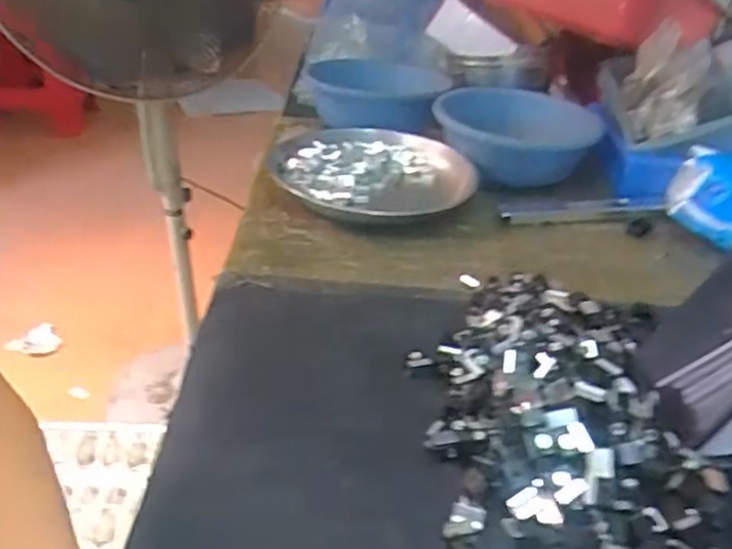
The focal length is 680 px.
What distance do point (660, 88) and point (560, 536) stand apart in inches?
22.65

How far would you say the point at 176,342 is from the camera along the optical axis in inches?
63.88

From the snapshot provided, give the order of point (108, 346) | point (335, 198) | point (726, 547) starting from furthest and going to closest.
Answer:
point (108, 346), point (335, 198), point (726, 547)

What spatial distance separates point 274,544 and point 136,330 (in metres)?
1.411

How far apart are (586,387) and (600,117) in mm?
586

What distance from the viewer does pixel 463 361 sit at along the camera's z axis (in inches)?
19.35

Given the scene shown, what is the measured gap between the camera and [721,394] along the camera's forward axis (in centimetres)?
42.0

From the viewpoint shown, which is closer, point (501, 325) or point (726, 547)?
point (726, 547)

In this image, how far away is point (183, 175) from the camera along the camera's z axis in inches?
51.90

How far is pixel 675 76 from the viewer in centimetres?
74.6

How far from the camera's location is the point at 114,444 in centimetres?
135.6

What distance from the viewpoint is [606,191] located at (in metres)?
0.794

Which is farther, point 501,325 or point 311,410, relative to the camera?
point 501,325

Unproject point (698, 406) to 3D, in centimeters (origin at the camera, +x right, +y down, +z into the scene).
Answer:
(21.0, 8.3, 43.0)

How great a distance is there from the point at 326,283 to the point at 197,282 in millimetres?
1015

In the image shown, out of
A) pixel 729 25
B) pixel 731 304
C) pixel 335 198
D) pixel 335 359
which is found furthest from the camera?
pixel 729 25

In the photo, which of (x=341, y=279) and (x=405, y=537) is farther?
(x=341, y=279)

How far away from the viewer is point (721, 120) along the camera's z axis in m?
0.762

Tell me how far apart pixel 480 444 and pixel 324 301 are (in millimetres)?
201

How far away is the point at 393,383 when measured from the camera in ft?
1.575

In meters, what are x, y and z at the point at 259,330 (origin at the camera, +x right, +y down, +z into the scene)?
(-0.082, 0.043, 0.526)

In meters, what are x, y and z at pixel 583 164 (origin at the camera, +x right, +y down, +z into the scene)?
(0.256, -0.130, 0.799)

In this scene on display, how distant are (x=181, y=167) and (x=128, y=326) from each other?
570 mm
